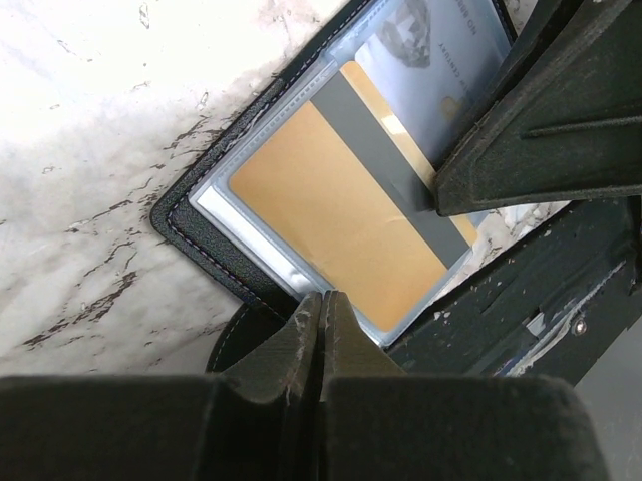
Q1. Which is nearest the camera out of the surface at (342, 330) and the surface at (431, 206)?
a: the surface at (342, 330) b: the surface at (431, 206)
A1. a

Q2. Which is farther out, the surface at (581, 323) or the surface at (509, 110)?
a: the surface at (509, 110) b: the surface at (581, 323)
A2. b

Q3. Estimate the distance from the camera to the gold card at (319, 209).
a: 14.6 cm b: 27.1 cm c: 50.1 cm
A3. a

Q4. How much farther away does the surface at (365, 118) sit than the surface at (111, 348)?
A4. 2.3 cm.

